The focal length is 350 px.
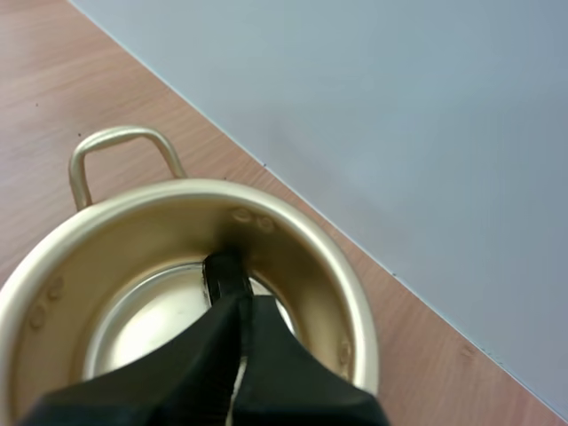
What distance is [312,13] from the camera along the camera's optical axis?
186 mm

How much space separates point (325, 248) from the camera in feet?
0.57

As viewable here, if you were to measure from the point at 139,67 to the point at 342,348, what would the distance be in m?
0.32

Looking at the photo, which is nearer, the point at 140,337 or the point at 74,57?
the point at 140,337

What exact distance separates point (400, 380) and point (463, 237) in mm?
102

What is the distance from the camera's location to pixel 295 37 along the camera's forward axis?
20.3 centimetres

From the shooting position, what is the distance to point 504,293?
0.685 ft

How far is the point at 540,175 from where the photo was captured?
0.517 ft

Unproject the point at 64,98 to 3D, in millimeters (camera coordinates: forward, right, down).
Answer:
(292, -190, -101)

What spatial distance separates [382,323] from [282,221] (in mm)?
121

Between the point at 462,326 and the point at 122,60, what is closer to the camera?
the point at 462,326

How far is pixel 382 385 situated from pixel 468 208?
0.408 ft

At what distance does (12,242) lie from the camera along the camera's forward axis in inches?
8.66

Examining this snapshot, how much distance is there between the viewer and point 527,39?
13.2cm

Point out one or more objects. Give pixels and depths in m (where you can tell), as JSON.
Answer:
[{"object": "pot", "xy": [351, 301], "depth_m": 0.162}, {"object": "small dark car", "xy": [224, 271]}]

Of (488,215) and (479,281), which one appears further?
(479,281)

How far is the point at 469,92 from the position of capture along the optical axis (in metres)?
0.16

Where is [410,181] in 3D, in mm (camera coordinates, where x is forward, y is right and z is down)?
(208, 75, -21)
